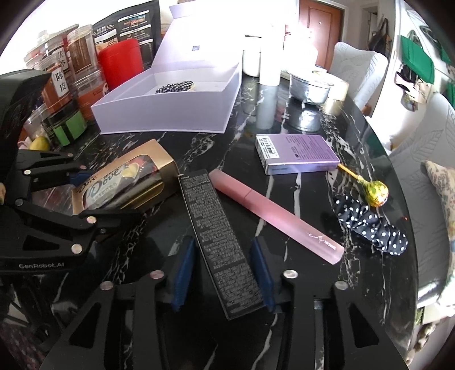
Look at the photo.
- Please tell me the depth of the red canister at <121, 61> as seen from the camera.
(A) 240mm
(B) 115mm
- A
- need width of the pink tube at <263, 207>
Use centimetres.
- 1.6cm.
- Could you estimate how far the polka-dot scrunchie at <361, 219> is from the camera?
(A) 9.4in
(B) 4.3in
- B
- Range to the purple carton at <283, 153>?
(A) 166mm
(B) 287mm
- A
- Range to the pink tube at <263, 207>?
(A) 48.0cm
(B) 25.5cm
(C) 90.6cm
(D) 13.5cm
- D
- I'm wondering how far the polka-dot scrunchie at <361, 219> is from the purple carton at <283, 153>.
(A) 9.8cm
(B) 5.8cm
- A
